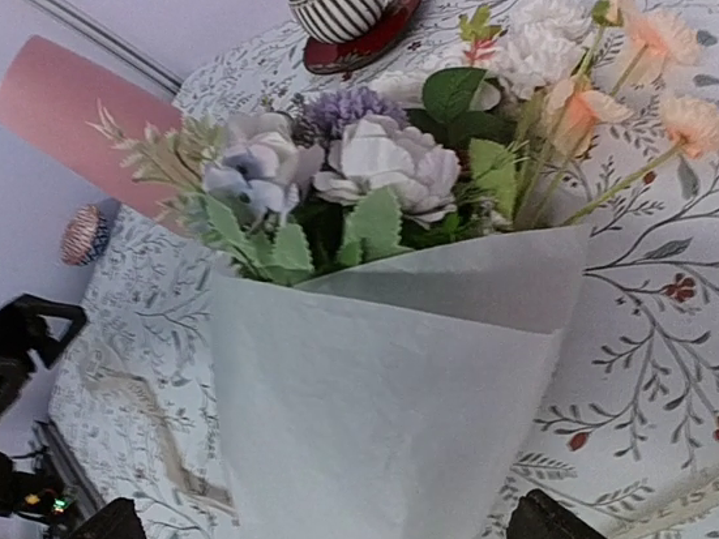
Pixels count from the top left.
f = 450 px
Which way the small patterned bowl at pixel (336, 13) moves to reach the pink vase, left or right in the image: left.
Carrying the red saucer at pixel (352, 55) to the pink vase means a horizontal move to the left in the frame.
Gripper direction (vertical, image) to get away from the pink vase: down.
